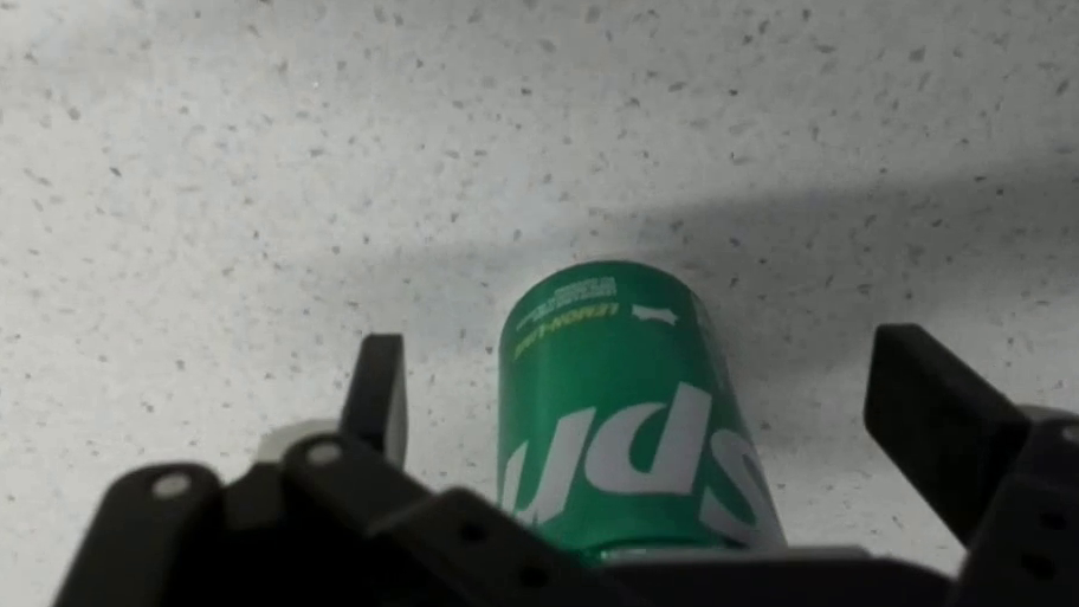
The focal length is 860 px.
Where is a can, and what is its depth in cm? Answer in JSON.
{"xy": [632, 479], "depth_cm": 15.5}
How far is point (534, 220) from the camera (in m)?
0.218
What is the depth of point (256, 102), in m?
0.204
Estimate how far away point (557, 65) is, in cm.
19.7
